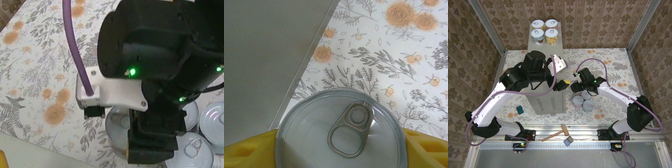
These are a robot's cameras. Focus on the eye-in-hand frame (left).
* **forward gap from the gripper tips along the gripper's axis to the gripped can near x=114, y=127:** 9 inches
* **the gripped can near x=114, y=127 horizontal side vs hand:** left
